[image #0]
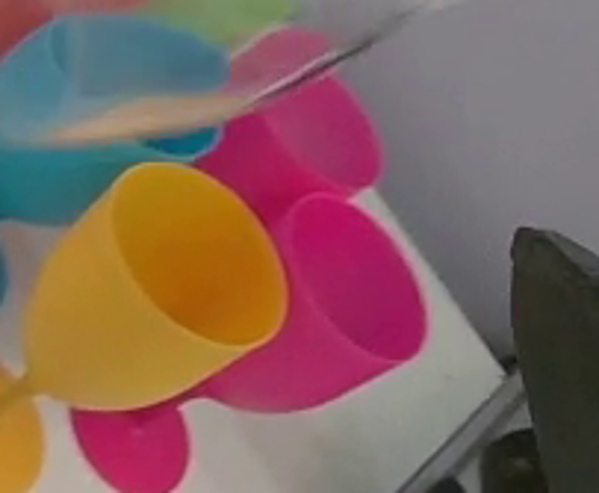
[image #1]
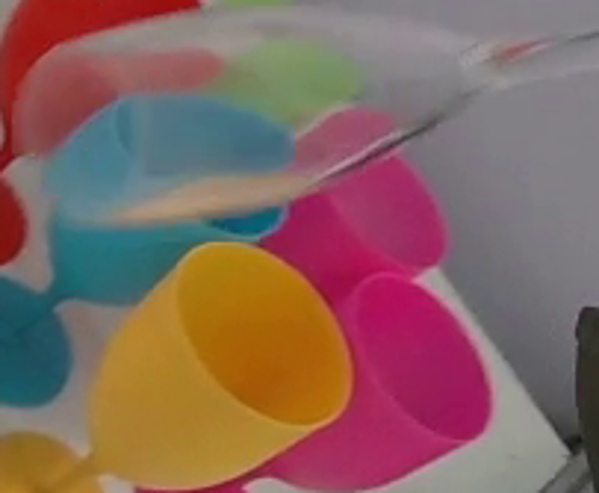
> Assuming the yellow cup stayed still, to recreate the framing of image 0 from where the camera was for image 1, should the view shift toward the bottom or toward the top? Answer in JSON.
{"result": "toward the bottom"}
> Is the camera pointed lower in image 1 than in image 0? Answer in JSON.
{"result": "no"}
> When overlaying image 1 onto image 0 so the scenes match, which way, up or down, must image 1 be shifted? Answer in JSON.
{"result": "up"}
